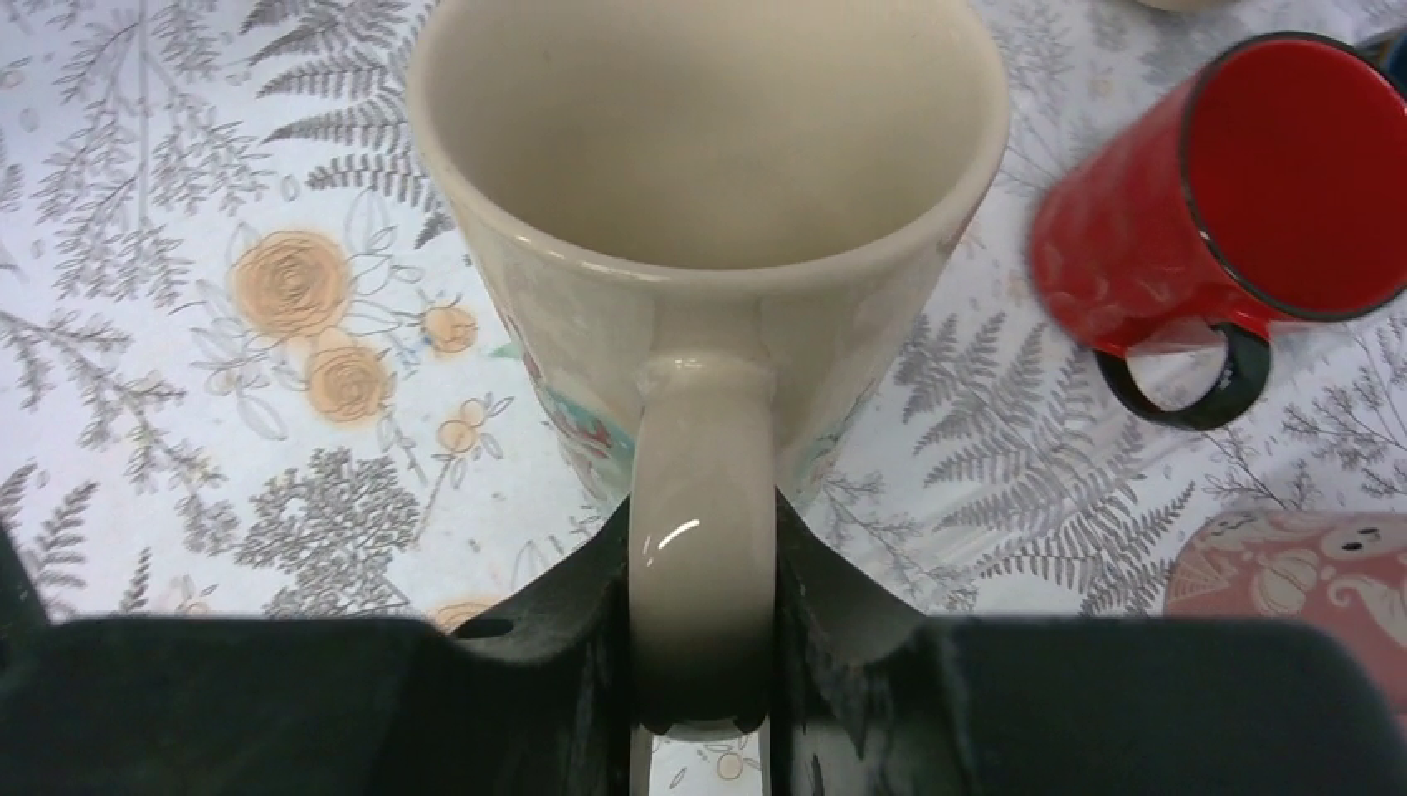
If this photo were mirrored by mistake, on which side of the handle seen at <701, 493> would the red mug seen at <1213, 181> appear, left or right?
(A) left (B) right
(A)
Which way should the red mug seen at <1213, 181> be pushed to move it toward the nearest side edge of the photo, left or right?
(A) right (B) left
(A)
